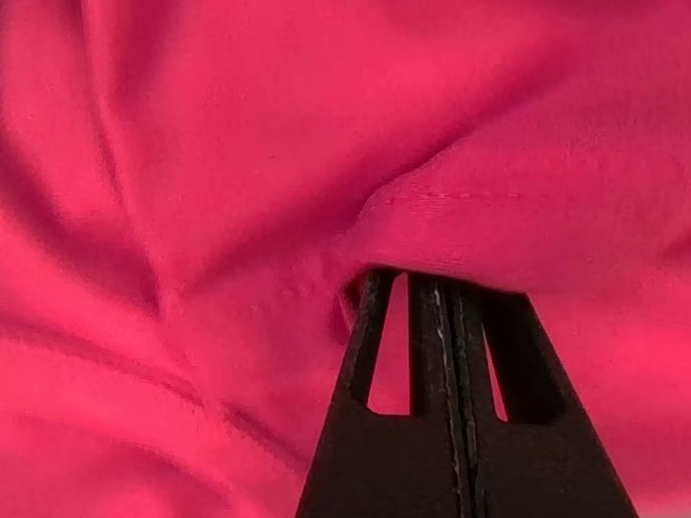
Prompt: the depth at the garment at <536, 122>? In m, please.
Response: 0.109 m

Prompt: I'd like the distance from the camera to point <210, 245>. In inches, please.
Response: 4.8 in

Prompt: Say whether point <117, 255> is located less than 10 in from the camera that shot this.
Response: yep

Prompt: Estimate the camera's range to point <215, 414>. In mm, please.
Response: 137 mm

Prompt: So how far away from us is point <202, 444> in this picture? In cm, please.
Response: 13.9 cm

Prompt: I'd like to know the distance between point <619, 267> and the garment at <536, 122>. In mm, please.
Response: 33 mm

